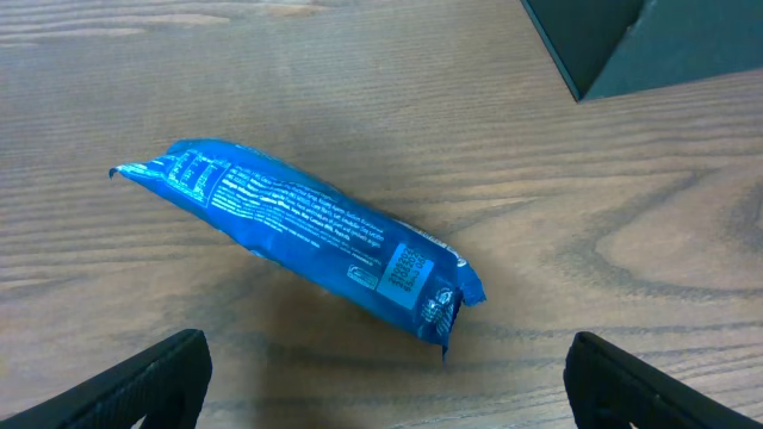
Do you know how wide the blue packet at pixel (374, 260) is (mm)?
44
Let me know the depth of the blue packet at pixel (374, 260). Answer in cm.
16.6
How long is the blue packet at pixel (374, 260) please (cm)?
15.6
